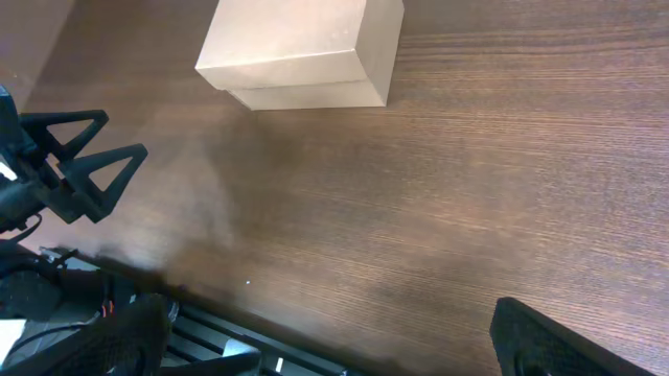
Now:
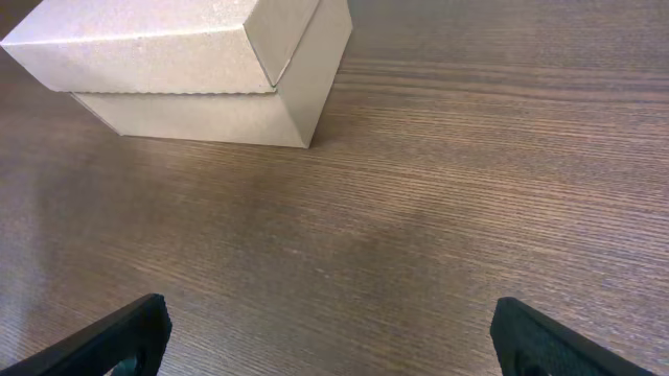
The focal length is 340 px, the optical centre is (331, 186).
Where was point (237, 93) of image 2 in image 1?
[345, 81]
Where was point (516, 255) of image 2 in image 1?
[520, 158]
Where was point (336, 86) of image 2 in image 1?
[398, 58]
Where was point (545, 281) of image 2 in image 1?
[535, 170]
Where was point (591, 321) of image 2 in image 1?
[558, 188]
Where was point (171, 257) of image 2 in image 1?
[311, 183]
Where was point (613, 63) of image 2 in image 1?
[594, 21]
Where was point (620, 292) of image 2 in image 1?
[576, 171]
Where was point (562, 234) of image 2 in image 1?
[547, 143]
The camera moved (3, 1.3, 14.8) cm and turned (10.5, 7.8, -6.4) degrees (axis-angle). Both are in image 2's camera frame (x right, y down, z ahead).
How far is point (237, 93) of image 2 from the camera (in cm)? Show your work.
In image 1: (345, 81)
Lens distortion: small
With the camera's turn undone = (345, 81) rotated by (-10.5, -7.8, 6.4) degrees = (307, 146)
Shift in x = 307 − 237 = 70 px
Pixels from centre = 307 − 331 = -24 px
Depth = (focal length × move right − pixels from centre × move ahead) / shift = (340 × 3 − (-24) × 14.8) / 70 = (1020 − (-355.2)) / 70 = 1375.2 / 70 = 19.6 cm
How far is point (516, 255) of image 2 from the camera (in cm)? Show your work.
In image 1: (520, 158)
Lens distortion: small
With the camera's turn undone = (520, 158) rotated by (-10.5, -7.8, 6.4) degrees = (463, 238)
Shift in x = 463 − 516 = -53 px
Pixels from centre = 463 − 331 = 132 px
Depth = (focal length × move right − pixels from centre × move ahead) / shift = (340 × 3 − 132 × 14.8) / (-53) = (1020 − 1953.6) / (-53) = -933.6 / (-53) = 17.6 cm
